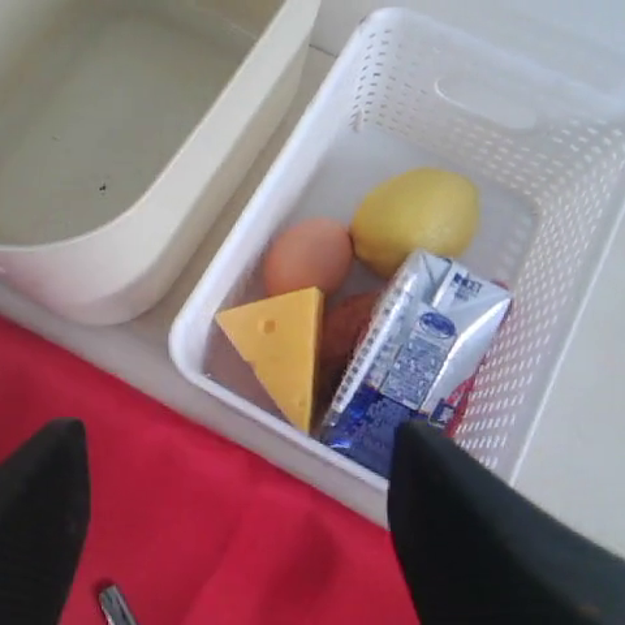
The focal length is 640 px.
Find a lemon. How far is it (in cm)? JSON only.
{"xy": [416, 219], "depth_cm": 31.5}
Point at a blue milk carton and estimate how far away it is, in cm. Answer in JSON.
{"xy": [416, 358], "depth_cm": 27.6}
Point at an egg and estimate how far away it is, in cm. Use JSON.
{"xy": [307, 254], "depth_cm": 32.8}
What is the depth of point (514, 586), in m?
0.073
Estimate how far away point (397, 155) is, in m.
0.381
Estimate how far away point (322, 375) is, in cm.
31.2
